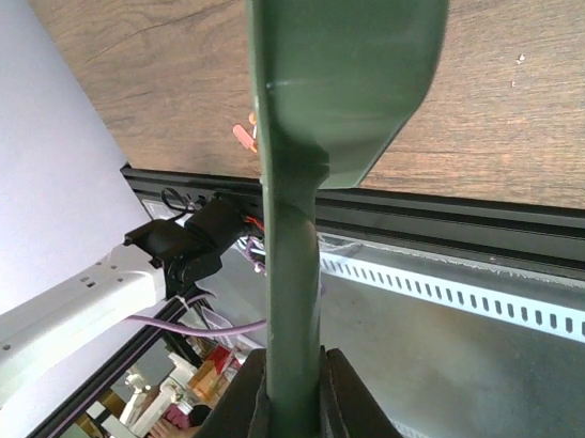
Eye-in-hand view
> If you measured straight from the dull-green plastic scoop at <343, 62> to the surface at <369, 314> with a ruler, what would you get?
48.7cm
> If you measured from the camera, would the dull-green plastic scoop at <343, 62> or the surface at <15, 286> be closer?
the dull-green plastic scoop at <343, 62>
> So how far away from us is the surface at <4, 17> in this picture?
59.2cm
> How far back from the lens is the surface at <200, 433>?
5.9cm
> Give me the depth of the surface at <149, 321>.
47.1cm
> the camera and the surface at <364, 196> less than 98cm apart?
yes
